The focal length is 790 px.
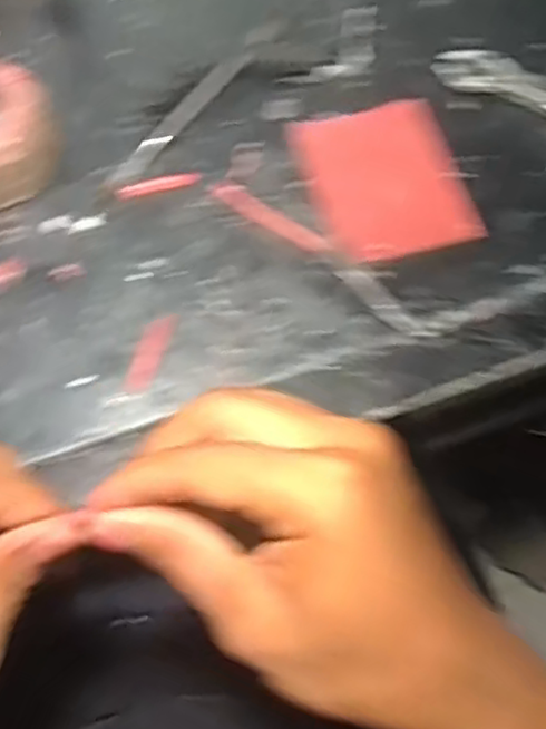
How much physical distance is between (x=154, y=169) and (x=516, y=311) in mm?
219

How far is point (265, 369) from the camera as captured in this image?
0.422 metres

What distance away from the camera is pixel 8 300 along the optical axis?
42.6cm

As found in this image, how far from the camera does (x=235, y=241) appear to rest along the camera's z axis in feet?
1.455

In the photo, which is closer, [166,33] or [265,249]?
[265,249]

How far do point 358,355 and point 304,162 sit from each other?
0.120 metres

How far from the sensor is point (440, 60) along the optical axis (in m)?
0.486

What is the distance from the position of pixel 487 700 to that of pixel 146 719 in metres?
0.196

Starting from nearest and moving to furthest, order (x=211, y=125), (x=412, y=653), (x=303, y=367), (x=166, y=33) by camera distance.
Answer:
(x=412, y=653)
(x=303, y=367)
(x=211, y=125)
(x=166, y=33)

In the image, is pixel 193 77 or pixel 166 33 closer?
pixel 193 77

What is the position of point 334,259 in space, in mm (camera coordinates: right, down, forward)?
(34, -60, 441)

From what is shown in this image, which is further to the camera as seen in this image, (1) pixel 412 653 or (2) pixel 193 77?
(2) pixel 193 77

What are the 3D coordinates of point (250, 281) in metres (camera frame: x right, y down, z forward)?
(-0.013, -0.047, 0.436)

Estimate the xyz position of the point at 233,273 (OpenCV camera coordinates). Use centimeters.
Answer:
(-2.3, -5.2, 43.7)

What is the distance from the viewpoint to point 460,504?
104.3 cm

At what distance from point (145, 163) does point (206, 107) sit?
0.053 meters

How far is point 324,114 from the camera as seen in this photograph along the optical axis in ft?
1.552

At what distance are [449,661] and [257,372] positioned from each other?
197 millimetres

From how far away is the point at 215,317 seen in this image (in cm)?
42.8

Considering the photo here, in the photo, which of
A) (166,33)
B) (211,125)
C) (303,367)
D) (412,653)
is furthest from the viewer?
(166,33)

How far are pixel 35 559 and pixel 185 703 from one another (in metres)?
0.164

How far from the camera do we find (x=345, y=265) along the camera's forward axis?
1.443 ft

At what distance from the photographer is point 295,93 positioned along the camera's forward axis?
482 mm
